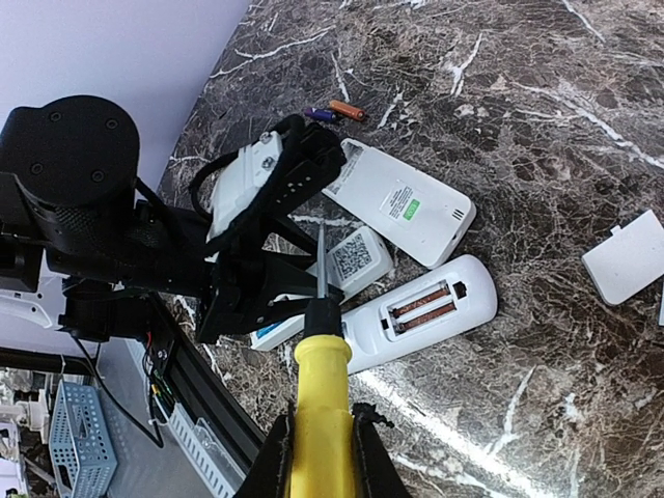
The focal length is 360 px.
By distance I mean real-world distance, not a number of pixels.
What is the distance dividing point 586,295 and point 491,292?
62 mm

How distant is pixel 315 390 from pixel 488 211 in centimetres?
18.4

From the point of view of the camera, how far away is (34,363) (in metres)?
0.525

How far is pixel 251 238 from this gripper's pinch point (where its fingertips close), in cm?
13.4

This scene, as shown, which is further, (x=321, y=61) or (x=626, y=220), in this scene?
(x=321, y=61)

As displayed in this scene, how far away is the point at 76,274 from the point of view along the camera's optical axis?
0.176m

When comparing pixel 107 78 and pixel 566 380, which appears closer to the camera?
pixel 566 380

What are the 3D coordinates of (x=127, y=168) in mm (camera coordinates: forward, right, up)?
(124, -77, 32)

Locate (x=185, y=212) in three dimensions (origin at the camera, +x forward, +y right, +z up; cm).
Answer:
(20.6, -8.4, 2.3)

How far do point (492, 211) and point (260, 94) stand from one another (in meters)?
0.339

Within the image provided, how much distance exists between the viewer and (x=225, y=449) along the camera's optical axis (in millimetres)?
329

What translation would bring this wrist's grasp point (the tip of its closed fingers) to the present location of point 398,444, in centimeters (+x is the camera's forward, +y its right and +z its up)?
(13.0, 5.4, -8.7)

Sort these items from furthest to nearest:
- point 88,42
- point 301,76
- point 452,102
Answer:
point 88,42 > point 301,76 > point 452,102

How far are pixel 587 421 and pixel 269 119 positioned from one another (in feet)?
1.385

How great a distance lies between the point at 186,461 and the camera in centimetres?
37.0

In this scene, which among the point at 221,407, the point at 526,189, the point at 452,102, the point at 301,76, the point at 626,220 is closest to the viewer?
the point at 626,220

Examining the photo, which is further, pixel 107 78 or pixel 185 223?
pixel 107 78

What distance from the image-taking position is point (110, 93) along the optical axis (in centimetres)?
50.4

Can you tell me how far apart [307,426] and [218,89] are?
56.0 centimetres

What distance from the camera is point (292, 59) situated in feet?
1.339

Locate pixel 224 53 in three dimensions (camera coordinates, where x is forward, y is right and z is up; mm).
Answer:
(551, -173, 349)

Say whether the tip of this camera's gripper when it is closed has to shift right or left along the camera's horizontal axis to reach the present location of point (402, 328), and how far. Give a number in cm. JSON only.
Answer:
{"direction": "right", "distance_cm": 5.2}

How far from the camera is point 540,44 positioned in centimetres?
21.1

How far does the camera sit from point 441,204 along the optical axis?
0.743 ft

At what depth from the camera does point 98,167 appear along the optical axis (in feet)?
0.389

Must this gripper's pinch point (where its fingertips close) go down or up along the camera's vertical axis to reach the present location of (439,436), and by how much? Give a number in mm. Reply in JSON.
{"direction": "down", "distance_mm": 73}
